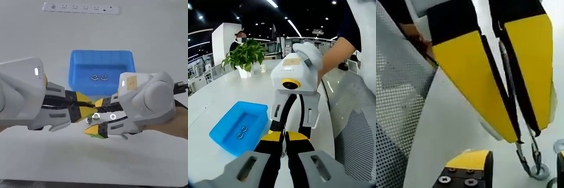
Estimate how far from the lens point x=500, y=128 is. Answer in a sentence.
It's about 6.7 cm away.
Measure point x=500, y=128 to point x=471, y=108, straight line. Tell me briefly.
Roughly 14.0 cm.
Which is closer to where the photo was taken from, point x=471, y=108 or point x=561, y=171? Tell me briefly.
Should be point x=561, y=171.
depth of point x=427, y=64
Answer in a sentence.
The camera is 28.3 cm from point x=427, y=64.
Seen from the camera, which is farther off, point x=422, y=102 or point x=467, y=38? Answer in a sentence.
Point x=422, y=102, it's more distant.
